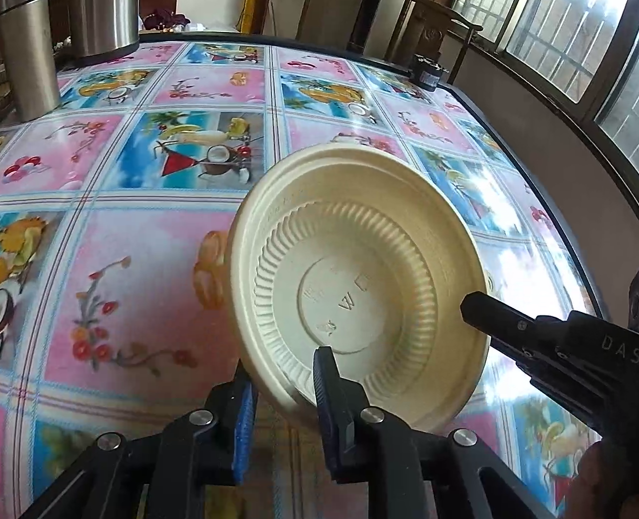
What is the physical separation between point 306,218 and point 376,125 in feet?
0.792

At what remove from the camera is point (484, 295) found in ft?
0.490

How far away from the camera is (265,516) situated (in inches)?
4.04

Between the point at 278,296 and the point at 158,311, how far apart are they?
0.067 m

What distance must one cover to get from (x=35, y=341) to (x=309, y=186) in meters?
0.174

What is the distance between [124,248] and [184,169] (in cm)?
8.3

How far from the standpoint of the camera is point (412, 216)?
16.9cm

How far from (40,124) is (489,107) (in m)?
1.639

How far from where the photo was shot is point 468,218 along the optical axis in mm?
280

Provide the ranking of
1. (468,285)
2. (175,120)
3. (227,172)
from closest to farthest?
1. (468,285)
2. (227,172)
3. (175,120)

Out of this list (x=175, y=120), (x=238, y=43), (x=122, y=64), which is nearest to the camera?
(x=175, y=120)

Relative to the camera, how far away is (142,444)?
2.35 inches

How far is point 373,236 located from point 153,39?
22.72 inches

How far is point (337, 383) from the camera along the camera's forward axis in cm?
9.1

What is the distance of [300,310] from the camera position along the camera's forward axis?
0.148 meters

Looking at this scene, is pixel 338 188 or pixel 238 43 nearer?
pixel 338 188

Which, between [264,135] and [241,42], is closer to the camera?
[264,135]

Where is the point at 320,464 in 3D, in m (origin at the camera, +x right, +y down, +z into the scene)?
(0.003, 0.097, 0.125)

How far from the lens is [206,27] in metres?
1.635

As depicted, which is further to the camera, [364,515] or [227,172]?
[227,172]

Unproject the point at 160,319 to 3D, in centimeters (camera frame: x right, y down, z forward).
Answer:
(-8.3, 3.1, 14.5)

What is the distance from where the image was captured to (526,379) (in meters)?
0.190

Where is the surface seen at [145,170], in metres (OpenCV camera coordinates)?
(-0.132, -0.072, 0.204)
